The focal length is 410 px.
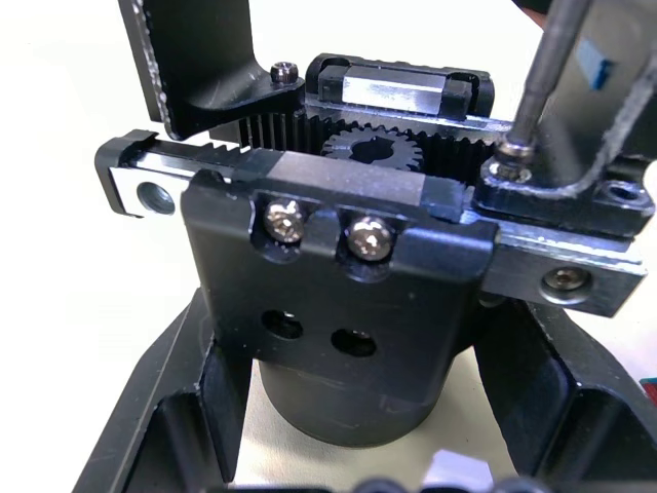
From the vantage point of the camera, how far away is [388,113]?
7.1 centimetres

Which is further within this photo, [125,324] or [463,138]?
[125,324]

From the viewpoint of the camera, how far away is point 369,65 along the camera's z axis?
75mm

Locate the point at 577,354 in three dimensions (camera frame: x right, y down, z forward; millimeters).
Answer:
(38, 17, 61)

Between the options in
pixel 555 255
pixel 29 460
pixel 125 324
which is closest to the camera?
pixel 555 255

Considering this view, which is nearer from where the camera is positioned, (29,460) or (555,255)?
(555,255)

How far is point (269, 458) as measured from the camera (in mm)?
89

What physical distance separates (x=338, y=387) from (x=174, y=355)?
2.7 cm

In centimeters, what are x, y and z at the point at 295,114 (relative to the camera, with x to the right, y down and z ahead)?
(-0.6, -2.2, 6.9)

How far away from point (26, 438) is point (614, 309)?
0.117 metres

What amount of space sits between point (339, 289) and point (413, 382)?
18mm

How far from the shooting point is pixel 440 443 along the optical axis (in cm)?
9.2

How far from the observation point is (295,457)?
0.089m

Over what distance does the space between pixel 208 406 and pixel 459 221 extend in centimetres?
4.5

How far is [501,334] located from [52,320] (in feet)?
0.380

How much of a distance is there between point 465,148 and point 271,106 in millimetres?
35

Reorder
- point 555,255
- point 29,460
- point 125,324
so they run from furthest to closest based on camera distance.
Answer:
point 125,324 > point 29,460 > point 555,255

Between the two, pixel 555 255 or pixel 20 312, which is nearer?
pixel 555 255

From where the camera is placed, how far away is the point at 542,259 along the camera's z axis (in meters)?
0.051

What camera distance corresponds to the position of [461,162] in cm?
6.8

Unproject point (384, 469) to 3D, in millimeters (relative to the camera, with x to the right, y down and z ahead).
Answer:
(12, 49, 88)

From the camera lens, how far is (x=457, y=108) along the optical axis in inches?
2.70

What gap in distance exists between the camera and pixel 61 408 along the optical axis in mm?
94
